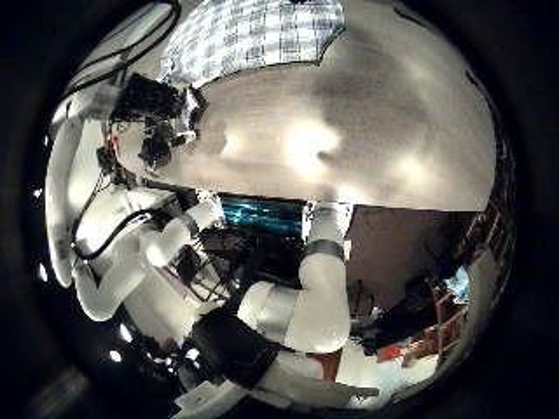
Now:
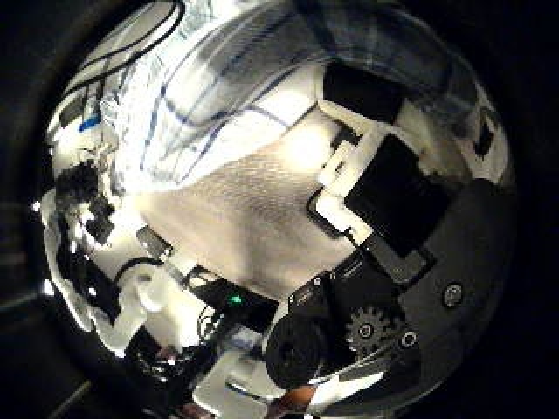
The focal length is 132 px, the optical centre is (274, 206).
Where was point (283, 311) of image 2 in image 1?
[319, 229]
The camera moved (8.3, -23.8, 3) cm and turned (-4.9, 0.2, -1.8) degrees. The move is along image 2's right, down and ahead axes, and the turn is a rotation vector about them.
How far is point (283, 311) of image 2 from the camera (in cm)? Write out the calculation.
Match in image 1: (319, 229)
Lens distortion: too large to triangulate
Depth by eye: about 28.2 cm
